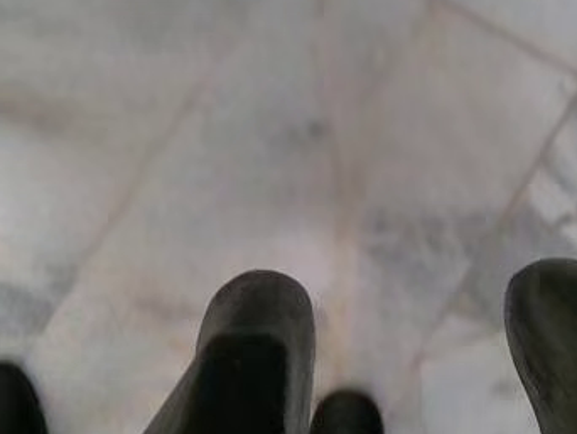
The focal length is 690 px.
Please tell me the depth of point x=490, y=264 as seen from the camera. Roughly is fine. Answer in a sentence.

The depth is 629 mm.

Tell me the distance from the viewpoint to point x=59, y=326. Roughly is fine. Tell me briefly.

Around 658 mm.

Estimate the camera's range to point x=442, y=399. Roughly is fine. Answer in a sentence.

Point x=442, y=399 sits about 616 mm away.

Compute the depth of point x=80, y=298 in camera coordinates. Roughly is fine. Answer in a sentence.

Point x=80, y=298 sits about 659 mm away.

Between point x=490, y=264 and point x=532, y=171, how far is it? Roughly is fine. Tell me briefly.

About 98 mm apart.

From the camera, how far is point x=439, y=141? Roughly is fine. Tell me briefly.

About 647 mm.

